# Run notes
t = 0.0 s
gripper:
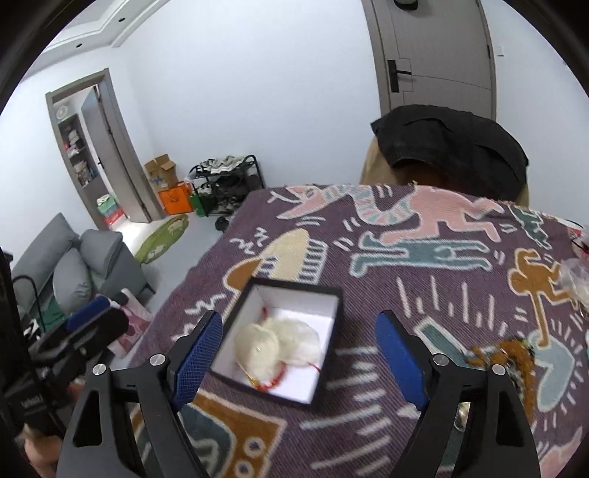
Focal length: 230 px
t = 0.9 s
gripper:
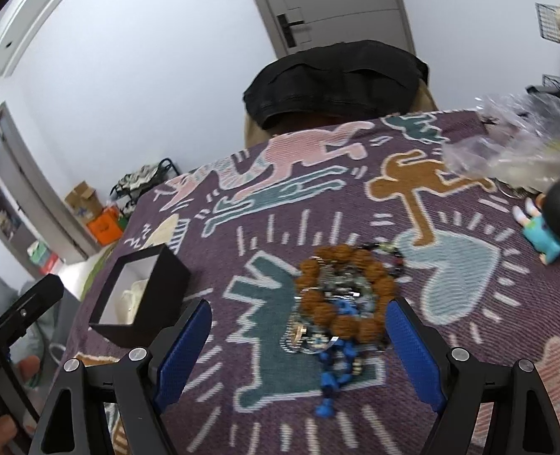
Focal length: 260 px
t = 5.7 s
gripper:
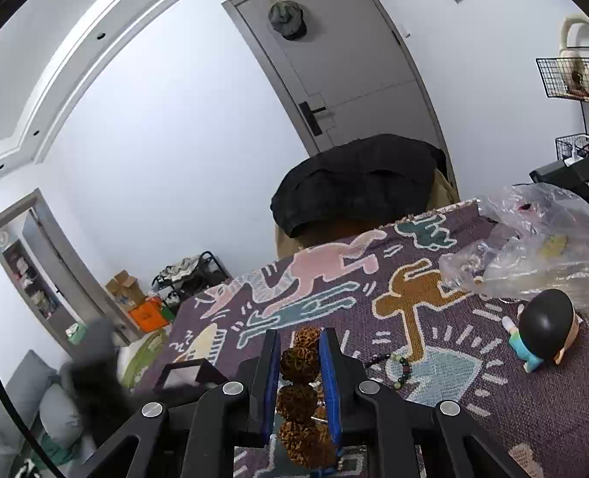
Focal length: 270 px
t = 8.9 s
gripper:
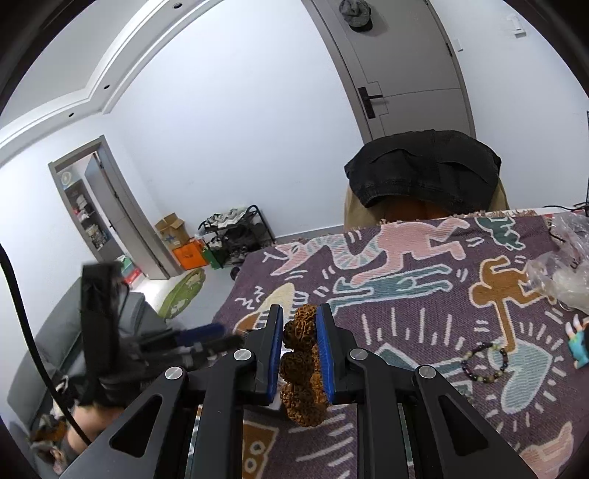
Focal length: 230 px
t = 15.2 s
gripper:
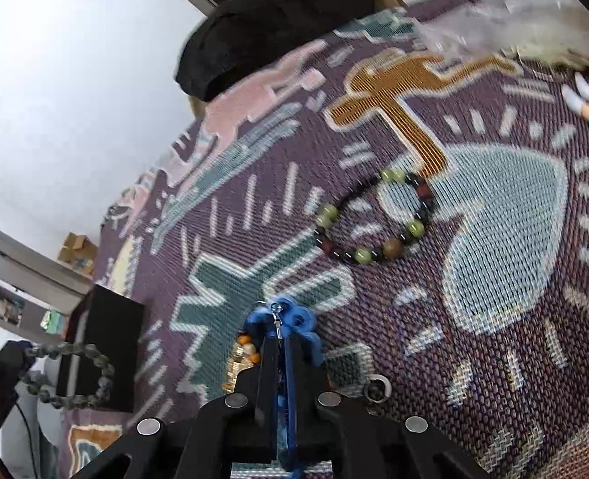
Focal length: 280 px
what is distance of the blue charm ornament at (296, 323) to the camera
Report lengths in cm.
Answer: 13.2 cm.
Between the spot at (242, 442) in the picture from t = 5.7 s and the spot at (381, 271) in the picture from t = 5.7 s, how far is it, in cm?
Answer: 41.6 cm.
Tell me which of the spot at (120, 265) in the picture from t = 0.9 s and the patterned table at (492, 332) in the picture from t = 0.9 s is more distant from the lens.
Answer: The spot at (120, 265) in the picture from t = 0.9 s.
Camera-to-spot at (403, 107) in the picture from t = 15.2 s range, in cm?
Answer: 18.3 cm.
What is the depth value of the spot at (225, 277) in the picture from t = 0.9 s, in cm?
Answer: 29.9 cm.
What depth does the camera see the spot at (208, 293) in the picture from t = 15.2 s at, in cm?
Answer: 20.2 cm.
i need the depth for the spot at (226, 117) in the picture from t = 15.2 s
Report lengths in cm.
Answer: 36.8 cm.
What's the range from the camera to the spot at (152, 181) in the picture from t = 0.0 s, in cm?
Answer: 207.9 cm.
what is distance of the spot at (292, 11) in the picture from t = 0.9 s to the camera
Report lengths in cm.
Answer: 114.3 cm.
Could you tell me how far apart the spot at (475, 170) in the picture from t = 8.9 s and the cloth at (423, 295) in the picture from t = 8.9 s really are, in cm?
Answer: 40.9 cm.
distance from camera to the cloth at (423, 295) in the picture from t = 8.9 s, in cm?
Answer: 32.4 cm.
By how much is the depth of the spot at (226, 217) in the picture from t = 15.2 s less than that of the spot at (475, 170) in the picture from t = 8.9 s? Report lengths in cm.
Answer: 19.2 cm.
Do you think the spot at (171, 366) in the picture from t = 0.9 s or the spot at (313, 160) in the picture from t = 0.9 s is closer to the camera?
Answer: The spot at (171, 366) in the picture from t = 0.9 s.
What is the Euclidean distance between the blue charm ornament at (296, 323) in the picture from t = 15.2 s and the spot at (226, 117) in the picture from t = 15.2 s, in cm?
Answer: 33.4 cm.
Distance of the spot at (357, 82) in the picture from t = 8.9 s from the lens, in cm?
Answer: 116.2 cm.
